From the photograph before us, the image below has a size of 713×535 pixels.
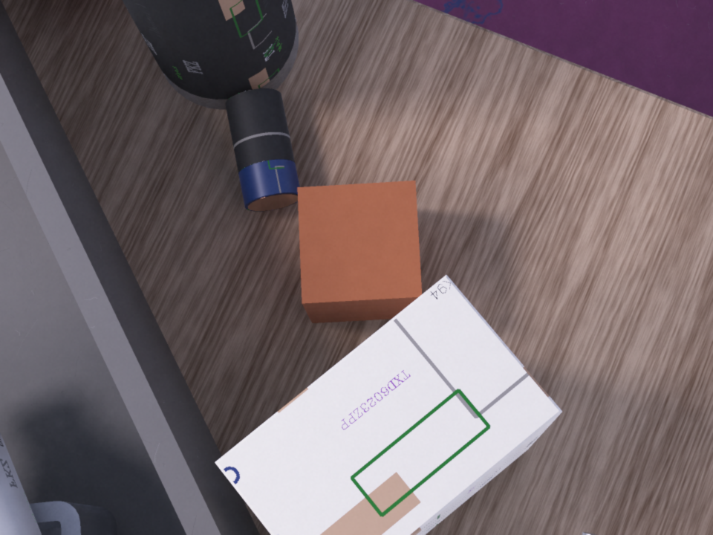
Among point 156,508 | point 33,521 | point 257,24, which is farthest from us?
point 156,508

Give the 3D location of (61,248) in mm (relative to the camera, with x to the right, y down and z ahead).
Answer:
(-109, -7, 506)

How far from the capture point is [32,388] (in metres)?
0.61

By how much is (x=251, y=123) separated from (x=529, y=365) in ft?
0.54

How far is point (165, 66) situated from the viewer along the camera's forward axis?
0.61 m

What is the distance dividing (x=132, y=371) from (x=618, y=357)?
22.6 cm

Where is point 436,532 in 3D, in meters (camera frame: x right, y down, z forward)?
(0.035, 0.115, 0.596)

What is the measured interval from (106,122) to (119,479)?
166mm

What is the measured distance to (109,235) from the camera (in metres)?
0.61

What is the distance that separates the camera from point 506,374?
0.45m

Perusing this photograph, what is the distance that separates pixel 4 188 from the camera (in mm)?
635

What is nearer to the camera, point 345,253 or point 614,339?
point 345,253

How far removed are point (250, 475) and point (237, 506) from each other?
133mm

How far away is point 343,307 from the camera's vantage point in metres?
0.58

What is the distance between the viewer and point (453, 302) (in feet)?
1.48

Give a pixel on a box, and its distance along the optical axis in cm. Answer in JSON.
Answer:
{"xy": [394, 428], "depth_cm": 44.3}

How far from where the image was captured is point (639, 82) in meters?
1.44

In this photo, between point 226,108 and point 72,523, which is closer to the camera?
point 72,523
